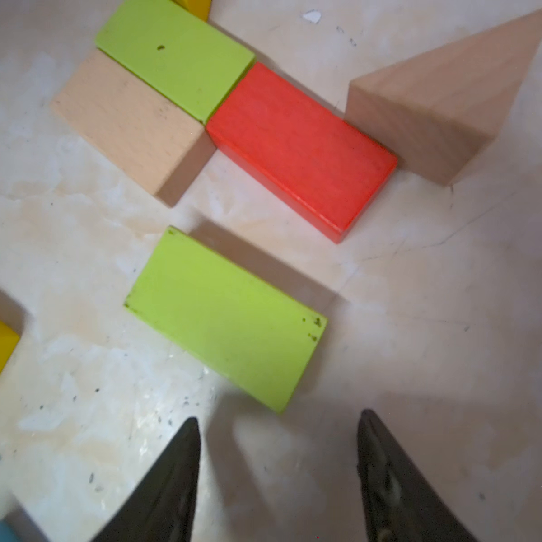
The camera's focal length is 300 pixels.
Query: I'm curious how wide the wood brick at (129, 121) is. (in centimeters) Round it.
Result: I'd estimate 3 cm.
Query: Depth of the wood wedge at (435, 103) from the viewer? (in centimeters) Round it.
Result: Approximately 8 cm.
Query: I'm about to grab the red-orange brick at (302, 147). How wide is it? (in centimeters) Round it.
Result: Something like 3 cm.
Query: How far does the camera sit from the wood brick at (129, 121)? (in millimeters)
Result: Maybe 110 mm.
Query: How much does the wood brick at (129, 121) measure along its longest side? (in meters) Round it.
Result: 0.06 m end to end.
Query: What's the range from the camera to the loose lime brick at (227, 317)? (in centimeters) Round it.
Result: Its depth is about 9 cm.
